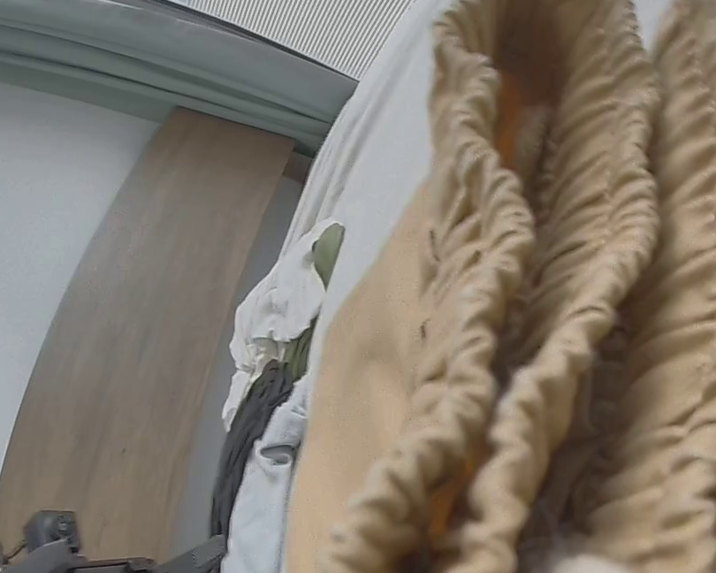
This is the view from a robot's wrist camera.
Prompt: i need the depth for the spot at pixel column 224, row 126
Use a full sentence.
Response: The distance from the camera to the spot at pixel column 224, row 126 is 145.1 cm.

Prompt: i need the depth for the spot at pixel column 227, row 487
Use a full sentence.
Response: The distance from the camera to the spot at pixel column 227, row 487 is 48.7 cm.

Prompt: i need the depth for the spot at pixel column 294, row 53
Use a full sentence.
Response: The distance from the camera to the spot at pixel column 294, row 53 is 132.5 cm.

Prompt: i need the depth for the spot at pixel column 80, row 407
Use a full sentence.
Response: The distance from the camera to the spot at pixel column 80, row 407 is 94.5 cm.

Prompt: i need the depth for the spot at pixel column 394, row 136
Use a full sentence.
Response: The distance from the camera to the spot at pixel column 394, row 136 is 45.3 cm.

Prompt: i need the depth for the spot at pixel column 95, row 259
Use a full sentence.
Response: The distance from the camera to the spot at pixel column 95, row 259 is 112.8 cm.

